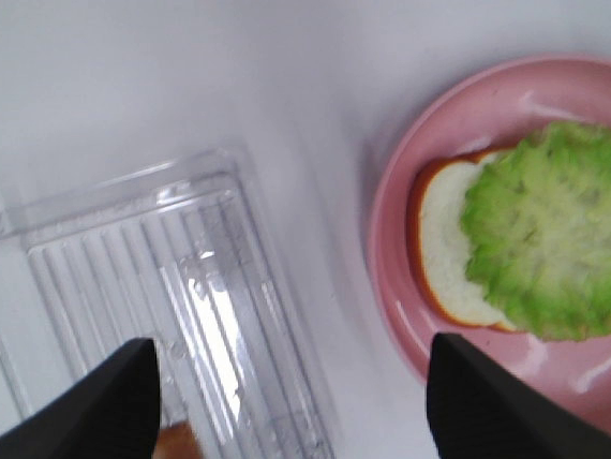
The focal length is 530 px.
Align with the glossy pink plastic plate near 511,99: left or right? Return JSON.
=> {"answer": "right"}
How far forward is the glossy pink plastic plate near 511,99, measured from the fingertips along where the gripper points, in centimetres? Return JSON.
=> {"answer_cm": 19.7}
